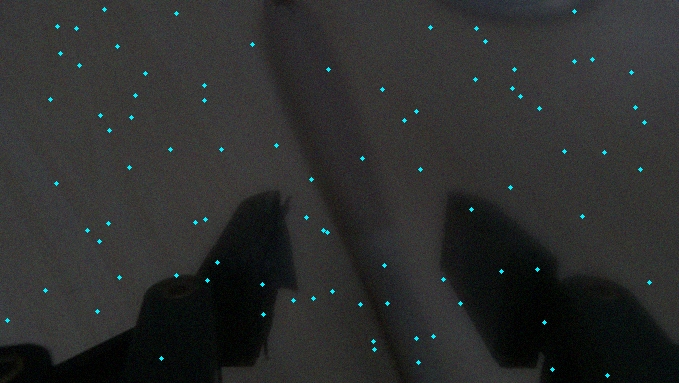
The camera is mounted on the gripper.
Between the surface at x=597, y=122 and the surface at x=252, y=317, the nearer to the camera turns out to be the surface at x=252, y=317.
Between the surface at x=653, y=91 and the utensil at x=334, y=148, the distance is 6 inches.
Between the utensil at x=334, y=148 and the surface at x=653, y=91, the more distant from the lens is the surface at x=653, y=91.
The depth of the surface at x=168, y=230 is 6 inches.
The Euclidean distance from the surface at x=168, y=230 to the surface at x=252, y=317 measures 4 inches.
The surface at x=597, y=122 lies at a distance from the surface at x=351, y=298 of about 5 inches.
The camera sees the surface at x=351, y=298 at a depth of 6 inches.
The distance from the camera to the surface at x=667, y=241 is 6 inches.
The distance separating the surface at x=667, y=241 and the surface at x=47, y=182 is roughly 10 inches.
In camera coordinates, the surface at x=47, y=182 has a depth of 6 inches.
